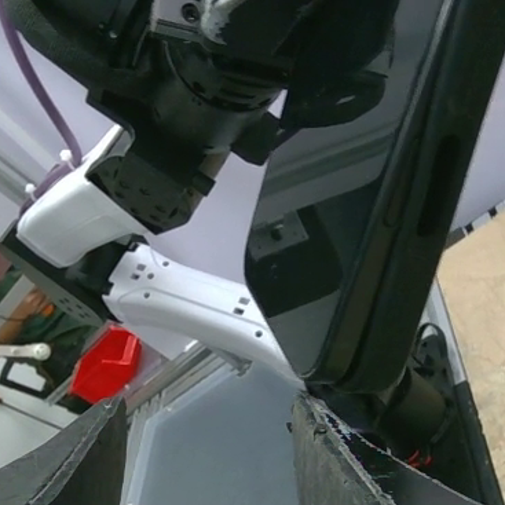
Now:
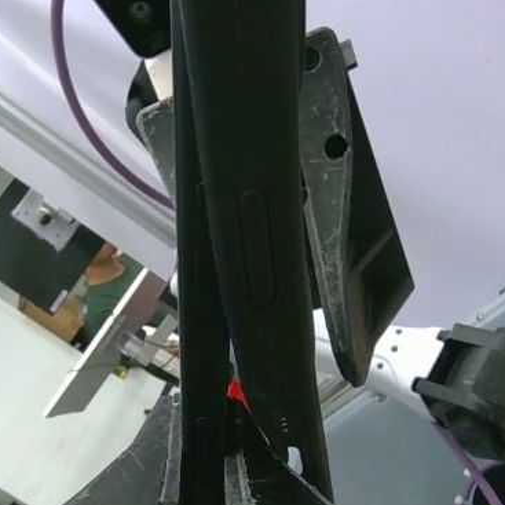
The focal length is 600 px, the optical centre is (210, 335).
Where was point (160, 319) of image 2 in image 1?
[4, 292]
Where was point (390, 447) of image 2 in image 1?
[251, 420]
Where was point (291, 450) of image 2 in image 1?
moved
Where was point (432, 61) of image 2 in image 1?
hidden
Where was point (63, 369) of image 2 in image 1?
out of view
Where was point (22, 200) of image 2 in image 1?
out of view
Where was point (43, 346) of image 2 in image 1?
out of view
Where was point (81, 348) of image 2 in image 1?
out of view
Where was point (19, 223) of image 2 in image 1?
out of view
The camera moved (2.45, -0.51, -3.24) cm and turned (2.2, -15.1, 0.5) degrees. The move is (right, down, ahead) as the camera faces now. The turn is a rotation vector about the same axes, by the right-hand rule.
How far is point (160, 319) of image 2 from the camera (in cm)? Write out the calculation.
Match in image 1: (4, 292)
Lens distortion: small
Corrected for the turn = (4, 292) rotated by (-2.2, 15.1, -0.5) degrees = (170, 318)
Shift in x = 170 - 160 = 10 px
Pixels from centre = 170 - 210 = -40 px
Depth = (focal length · move right - pixels from centre · move ahead) / shift = (600 · 2.45 - (-40) · (-3.24)) / 10 = (1470 - 129.6) / 10 = 1340.4 / 10 = 134.0 cm
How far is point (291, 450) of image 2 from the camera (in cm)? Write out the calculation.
Match in image 1: it moved, so can't triangulate
Estimated depth ≈ 10.0 cm
